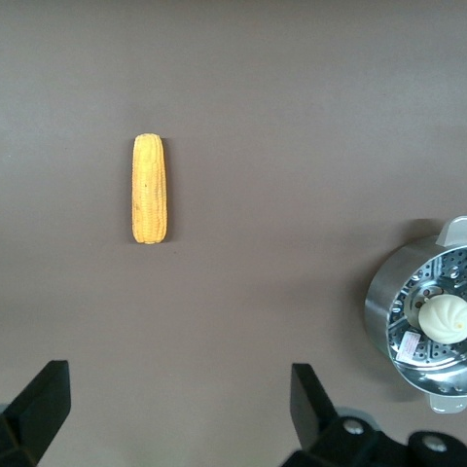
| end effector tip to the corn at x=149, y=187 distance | 38.6 cm |
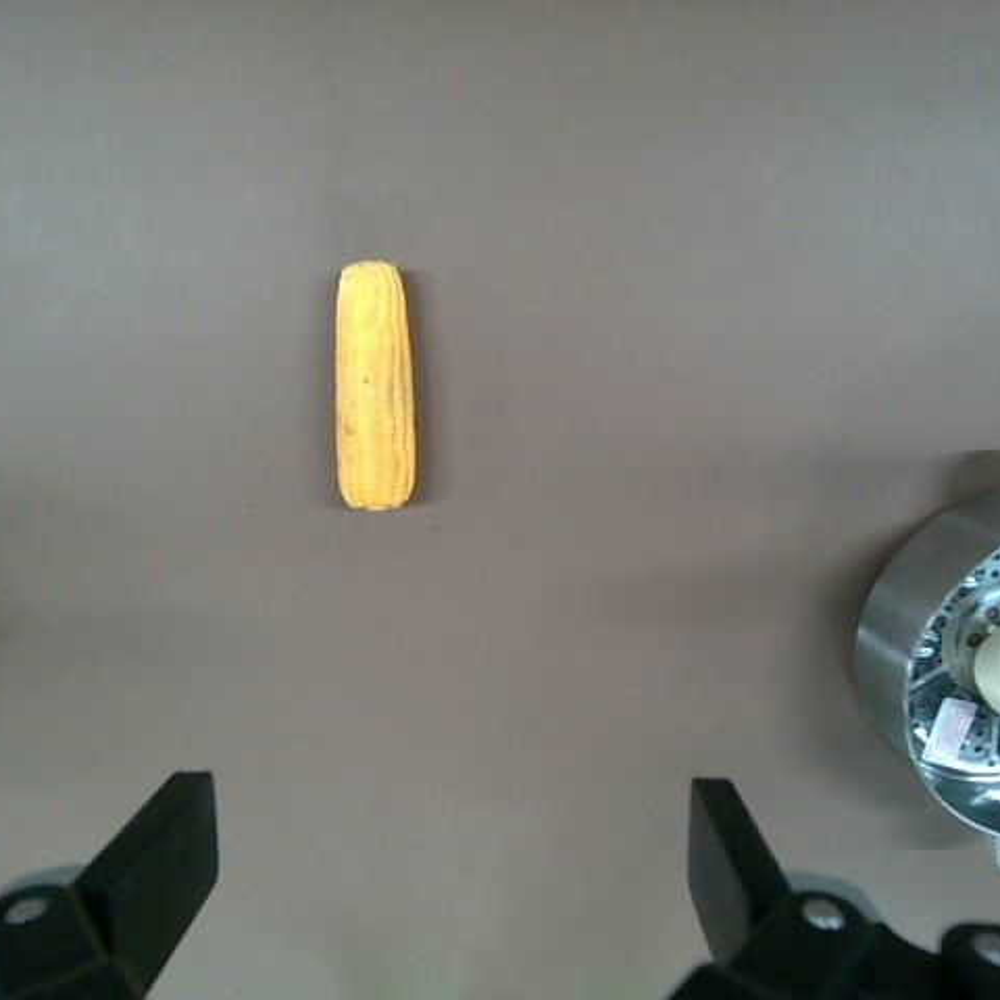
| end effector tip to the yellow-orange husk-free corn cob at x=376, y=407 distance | 36.3 cm |
